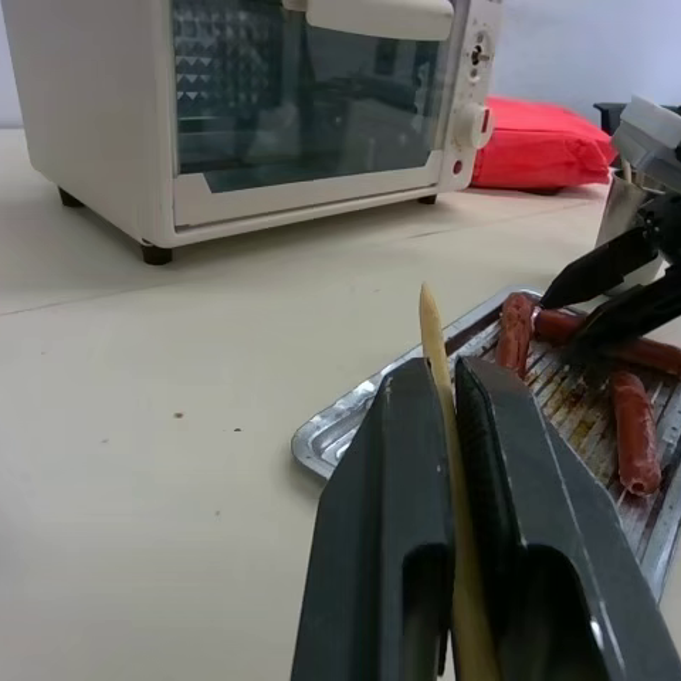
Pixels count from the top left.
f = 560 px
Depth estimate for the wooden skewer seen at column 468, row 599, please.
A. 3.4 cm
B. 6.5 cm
B. 6.5 cm
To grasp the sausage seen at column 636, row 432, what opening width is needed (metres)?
0.017 m
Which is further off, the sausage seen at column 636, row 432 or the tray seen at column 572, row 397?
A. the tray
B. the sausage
A. the tray
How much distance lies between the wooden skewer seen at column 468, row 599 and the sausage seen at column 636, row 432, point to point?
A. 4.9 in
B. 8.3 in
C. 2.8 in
B. 8.3 in
